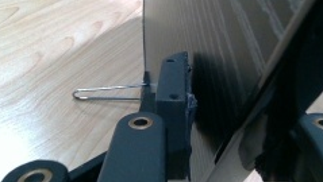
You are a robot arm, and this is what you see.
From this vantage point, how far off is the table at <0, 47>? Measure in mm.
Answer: about 291 millimeters
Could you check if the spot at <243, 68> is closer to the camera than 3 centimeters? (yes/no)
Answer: no
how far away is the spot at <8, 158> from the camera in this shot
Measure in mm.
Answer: about 239 millimeters
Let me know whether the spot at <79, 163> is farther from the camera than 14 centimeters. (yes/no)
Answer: yes
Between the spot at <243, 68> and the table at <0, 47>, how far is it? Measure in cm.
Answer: about 28.4 centimeters
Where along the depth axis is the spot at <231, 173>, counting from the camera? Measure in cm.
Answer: about 8.7 centimeters
